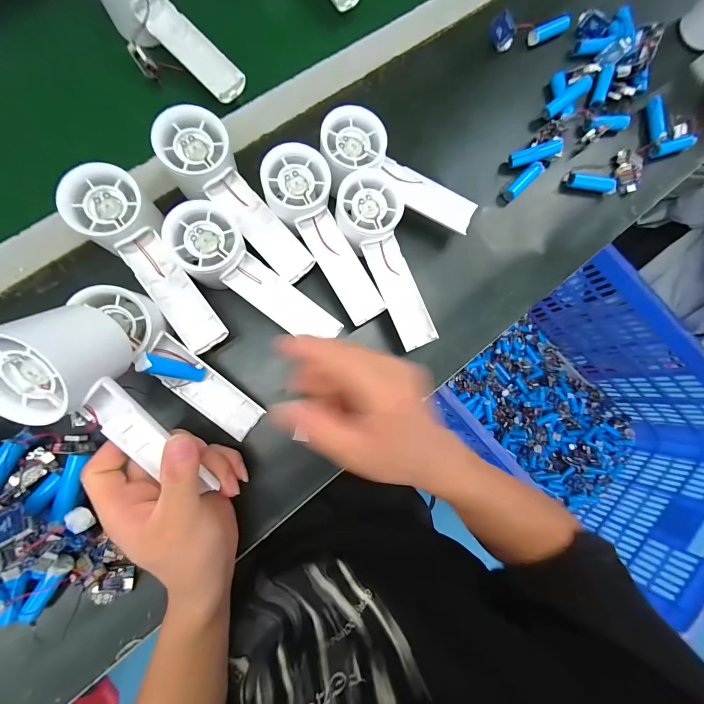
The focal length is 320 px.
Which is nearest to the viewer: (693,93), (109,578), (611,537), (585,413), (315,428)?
(315,428)

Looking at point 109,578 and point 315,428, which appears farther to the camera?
point 109,578

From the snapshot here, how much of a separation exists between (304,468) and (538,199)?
1.288 feet

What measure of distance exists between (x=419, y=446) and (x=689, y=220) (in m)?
0.678

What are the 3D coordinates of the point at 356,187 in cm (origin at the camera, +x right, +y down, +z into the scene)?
(0.4, -14.3, 27.6)

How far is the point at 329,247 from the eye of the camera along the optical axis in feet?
0.936

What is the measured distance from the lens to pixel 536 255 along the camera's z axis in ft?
1.152

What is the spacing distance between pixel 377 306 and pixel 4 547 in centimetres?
31.0

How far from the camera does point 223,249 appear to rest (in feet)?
0.840

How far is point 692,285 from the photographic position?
54.8cm

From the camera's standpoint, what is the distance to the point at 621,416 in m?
0.801

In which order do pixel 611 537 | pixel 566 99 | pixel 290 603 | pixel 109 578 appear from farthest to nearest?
pixel 611 537, pixel 566 99, pixel 290 603, pixel 109 578

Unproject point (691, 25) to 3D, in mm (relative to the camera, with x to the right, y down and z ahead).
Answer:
(428, -412, 402)

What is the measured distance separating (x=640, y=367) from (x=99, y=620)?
0.940 m

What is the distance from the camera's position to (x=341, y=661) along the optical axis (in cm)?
23.3

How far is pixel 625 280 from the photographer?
1.841ft

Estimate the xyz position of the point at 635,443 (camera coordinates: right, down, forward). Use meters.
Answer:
(0.704, 0.228, 0.792)

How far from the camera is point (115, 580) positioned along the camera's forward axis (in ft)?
0.856

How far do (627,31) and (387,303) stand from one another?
1.512ft

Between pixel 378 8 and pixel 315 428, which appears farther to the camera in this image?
pixel 378 8

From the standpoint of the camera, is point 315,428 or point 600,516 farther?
point 600,516

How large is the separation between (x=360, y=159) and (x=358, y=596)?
1.205 ft

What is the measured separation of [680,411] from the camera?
67.7 cm
